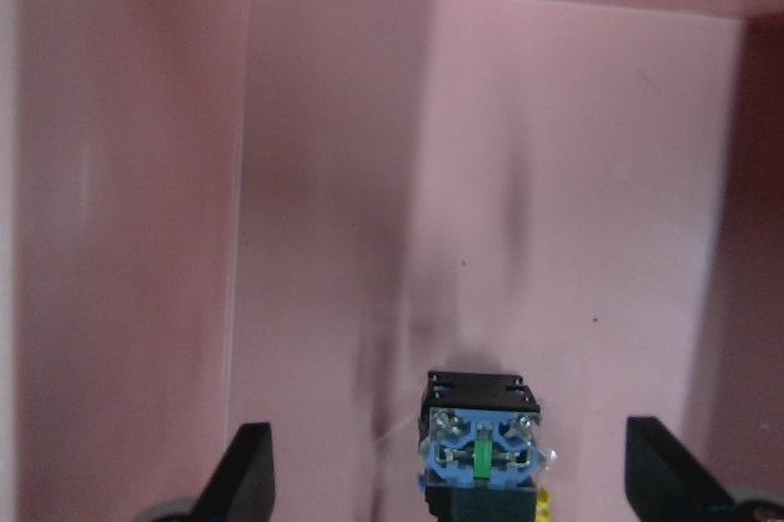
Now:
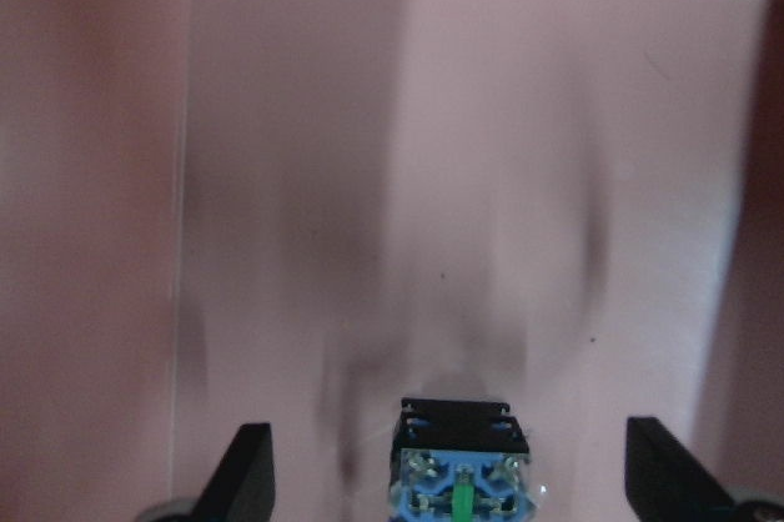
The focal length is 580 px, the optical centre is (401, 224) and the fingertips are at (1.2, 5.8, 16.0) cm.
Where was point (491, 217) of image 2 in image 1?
[504, 212]
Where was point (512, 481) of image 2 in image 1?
[525, 437]
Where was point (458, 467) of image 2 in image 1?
[479, 425]
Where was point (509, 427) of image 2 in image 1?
[523, 394]
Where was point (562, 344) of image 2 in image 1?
[568, 323]
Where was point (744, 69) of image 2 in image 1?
[725, 83]
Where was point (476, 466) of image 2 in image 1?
[494, 424]
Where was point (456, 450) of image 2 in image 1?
[476, 409]
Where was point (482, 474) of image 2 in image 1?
[499, 431]
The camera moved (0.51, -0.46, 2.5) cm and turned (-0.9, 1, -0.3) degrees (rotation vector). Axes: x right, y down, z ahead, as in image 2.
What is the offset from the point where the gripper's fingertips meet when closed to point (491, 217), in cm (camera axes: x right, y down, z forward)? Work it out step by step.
Match in image 1: (504, 212)
Lens distortion: small
Corrected for the turn = (504, 212) rotated by (0.9, -1, 0.3) degrees = (494, 203)
Disparity in y = 203 - 217 = -14 px
Pixels from centre = 203 - 224 = -21 px
Depth = (focal length · move down - pixels from centre · move ahead) / disparity = (580 · (-0.46) - (-21) · 2.5) / (-14) = (-266.8 - (-52.5)) / (-14) = -214.3 / (-14) = 15.3 cm
Right of the camera = (x - centre x) · depth / focal length = (491 - 401) · 15.3 / 580 = 2.4 cm
Down from the camera = (y - centre y) · depth / focal length = (217 - 224) · 15.3 / 580 = -0.2 cm
Offset = (right, down, depth) - fingertips = (2.4, -0.2, 15.3) - (1.2, 5.8, 16.0) = (1.2, -6.0, -0.7) cm
Between the fingers? no
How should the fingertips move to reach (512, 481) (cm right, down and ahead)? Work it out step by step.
Match in image 1: (525, 437)
Lens distortion: small
Corrected for the turn = (525, 437) rotated by (0.9, -1, 0.3) degrees = (513, 427)
Disparity in y = 427 - 481 = -54 px
Pixels from centre = 427 - 224 = 203 px
Depth = (focal length · move down - pixels from centre · move ahead) / disparity = (580 · (-0.46) - 203 · 2.5) / (-54) = (-266.8 - 507.5) / (-54) = -774.3 / (-54) = 14.3 cm
Right of the camera = (x - centre x) · depth / focal length = (512 - 401) · 14.3 / 580 = 2.7 cm
Down from the camera = (y - centre y) · depth / focal length = (481 - 224) · 14.3 / 580 = 6.3 cm
Offset = (right, down, depth) - fingertips = (2.7, 6.3, 14.3) - (1.2, 5.8, 16.0) = (1.5, 0.5, -1.7) cm
Between the fingers? yes
